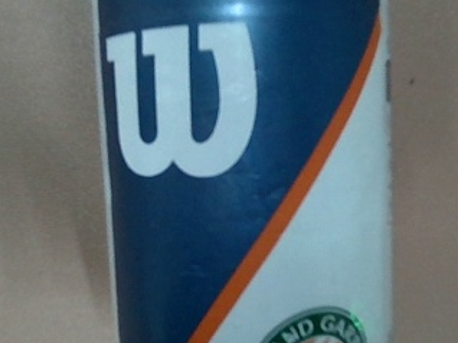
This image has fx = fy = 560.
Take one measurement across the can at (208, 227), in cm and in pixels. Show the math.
Physical size: about 6.5 cm
Edge pixels: (108, 228), (388, 226)
Apparent size = sqrt((388 - 108)^2 + (228 - 226)^2) = 280 px
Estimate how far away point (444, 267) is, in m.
0.20
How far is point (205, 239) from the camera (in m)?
0.11
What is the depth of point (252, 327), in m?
0.12
